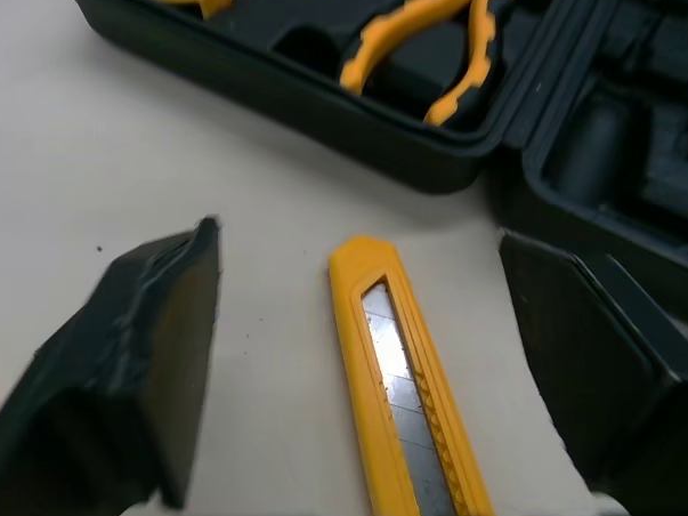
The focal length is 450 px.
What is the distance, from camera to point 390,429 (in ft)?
0.384

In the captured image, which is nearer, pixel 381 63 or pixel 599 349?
pixel 599 349

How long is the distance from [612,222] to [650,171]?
3.5cm

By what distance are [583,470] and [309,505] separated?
0.070m

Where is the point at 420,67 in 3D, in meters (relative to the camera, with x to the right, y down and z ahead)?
(0.030, -0.074, 0.175)

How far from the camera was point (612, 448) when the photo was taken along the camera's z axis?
6.6cm

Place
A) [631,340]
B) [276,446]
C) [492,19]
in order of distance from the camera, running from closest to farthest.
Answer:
[631,340] → [276,446] → [492,19]

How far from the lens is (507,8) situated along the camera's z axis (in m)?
0.182

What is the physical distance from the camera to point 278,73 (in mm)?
163

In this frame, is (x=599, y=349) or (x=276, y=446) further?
(x=276, y=446)

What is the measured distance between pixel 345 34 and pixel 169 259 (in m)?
0.145

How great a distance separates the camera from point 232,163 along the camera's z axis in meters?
0.168

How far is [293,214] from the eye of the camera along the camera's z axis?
0.524ft

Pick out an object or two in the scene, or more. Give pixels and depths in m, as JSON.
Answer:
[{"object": "yellow utility knife", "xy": [405, 406], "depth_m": 0.121}]

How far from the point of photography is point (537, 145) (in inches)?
5.80

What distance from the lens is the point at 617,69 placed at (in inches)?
6.93

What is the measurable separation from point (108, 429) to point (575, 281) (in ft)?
0.234

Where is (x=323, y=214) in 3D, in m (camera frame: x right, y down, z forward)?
(-0.007, -0.016, 0.161)
